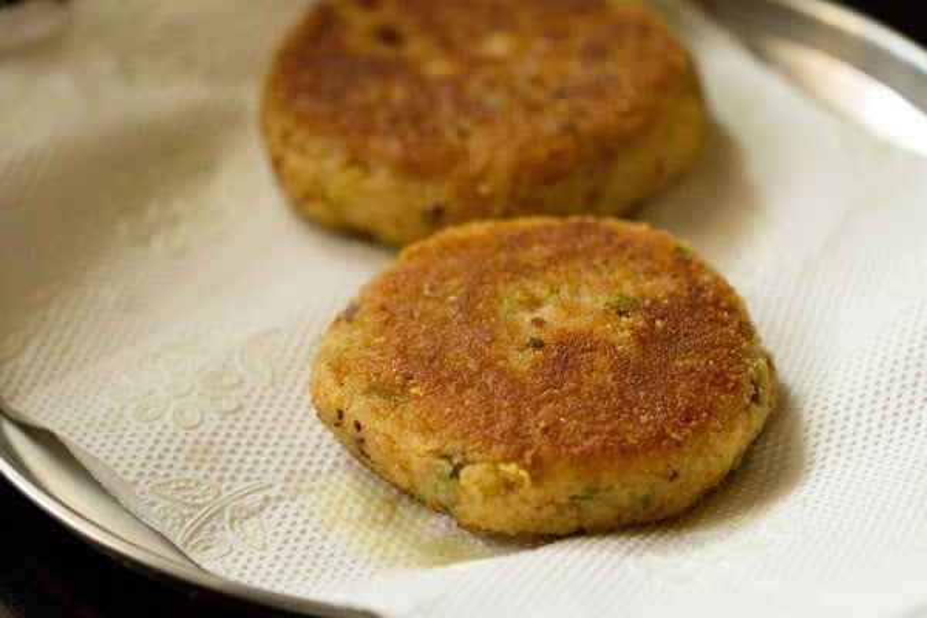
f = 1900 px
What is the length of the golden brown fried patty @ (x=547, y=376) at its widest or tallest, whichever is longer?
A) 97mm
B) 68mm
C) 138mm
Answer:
B)
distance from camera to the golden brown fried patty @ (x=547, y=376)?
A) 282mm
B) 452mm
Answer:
A)
